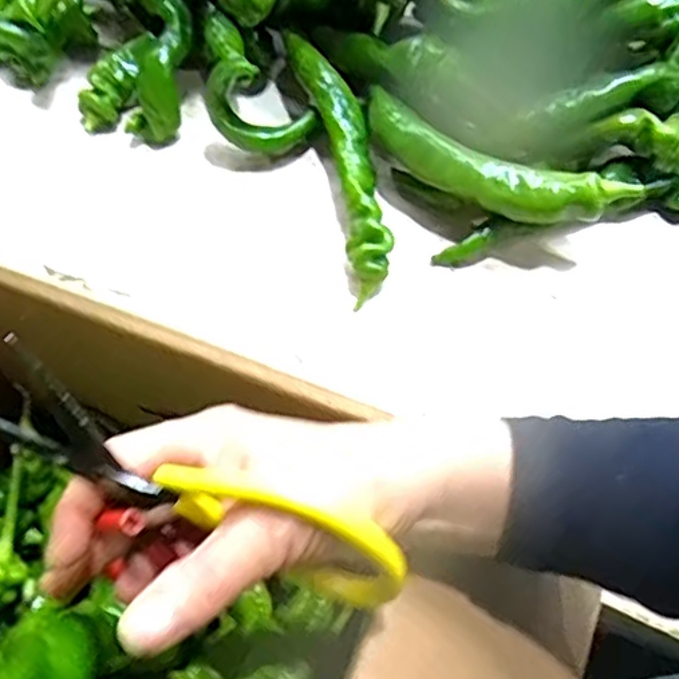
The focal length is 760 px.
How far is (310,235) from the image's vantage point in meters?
0.565

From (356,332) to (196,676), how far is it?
0.796ft

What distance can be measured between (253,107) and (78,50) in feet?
0.513

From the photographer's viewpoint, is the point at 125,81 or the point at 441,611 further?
the point at 125,81

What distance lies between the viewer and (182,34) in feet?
1.855

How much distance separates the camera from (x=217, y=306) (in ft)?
1.733

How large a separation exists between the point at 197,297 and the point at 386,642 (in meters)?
0.296

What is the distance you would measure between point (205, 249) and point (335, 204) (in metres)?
0.103

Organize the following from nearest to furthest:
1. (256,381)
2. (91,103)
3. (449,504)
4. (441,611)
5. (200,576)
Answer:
1. (200,576)
2. (449,504)
3. (441,611)
4. (256,381)
5. (91,103)

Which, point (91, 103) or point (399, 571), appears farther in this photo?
point (91, 103)

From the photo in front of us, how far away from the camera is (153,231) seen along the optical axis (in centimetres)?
55.0

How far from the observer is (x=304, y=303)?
1.766 ft

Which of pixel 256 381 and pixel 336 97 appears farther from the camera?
pixel 336 97

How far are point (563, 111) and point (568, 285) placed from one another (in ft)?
0.396

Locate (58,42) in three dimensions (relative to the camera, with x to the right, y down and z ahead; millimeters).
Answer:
(-227, -240, 615)

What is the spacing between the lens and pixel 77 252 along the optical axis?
0.526 m

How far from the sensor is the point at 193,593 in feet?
0.809

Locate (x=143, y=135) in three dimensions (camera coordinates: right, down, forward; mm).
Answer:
(-150, -156, 585)

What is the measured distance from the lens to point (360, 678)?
293 mm

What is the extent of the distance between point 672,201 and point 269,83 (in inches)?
12.85

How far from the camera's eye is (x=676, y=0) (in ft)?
1.638

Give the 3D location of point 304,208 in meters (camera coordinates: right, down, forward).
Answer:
(-0.026, -0.099, 0.575)

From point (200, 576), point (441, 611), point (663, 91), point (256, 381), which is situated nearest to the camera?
point (200, 576)
